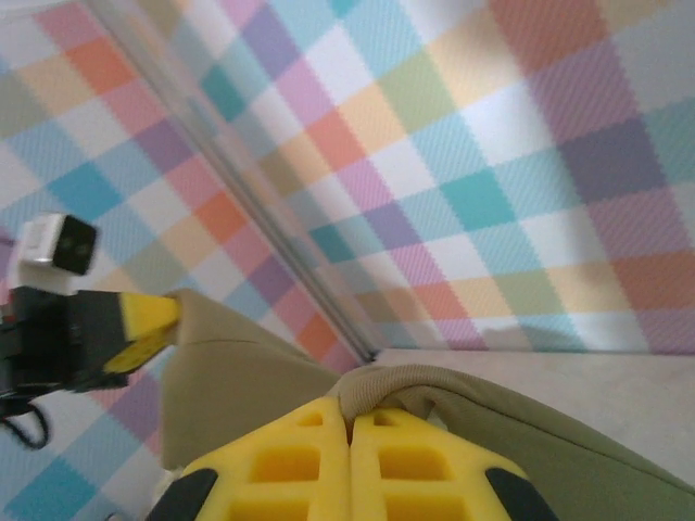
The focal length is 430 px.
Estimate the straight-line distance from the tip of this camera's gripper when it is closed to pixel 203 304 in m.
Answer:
0.23

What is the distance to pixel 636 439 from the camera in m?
0.52

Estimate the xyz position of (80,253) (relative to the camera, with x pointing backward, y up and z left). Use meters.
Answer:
(-0.327, 0.007, 0.202)

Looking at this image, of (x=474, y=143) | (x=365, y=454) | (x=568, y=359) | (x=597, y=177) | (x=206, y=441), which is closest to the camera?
(x=365, y=454)

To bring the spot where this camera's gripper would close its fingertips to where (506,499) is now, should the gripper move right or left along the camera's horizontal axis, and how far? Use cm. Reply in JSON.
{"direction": "right", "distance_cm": 2.0}

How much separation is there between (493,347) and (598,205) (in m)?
0.36

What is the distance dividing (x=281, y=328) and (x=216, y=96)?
490 mm

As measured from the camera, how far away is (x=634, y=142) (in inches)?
17.78

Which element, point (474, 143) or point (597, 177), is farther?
point (474, 143)

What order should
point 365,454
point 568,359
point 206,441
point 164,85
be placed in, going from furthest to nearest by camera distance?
point 164,85, point 568,359, point 206,441, point 365,454

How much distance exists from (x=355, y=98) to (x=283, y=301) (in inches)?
19.27

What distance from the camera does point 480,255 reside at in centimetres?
67.5

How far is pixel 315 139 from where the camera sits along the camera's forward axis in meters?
0.72

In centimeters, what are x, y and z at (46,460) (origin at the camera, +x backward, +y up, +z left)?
(-64.5, -30.4, 45.2)

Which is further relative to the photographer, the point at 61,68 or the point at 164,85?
the point at 164,85

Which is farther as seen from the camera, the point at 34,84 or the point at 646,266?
the point at 34,84

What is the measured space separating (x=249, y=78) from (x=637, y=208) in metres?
0.60

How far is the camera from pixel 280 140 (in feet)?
2.54

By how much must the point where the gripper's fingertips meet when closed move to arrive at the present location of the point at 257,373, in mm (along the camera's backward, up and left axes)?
(-173, -35, 54)

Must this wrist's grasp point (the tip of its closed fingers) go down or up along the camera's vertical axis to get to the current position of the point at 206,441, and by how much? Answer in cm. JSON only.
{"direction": "down", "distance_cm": 6.9}

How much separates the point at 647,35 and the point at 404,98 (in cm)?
27.1

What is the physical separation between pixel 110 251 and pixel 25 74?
1.059ft

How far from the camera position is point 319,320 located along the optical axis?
39.64 inches

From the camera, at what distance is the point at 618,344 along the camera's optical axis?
626 mm

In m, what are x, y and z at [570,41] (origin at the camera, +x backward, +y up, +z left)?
(-0.427, 0.223, -0.231)

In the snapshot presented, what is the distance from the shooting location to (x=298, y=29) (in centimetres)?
60.4

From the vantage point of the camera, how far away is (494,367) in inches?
29.69
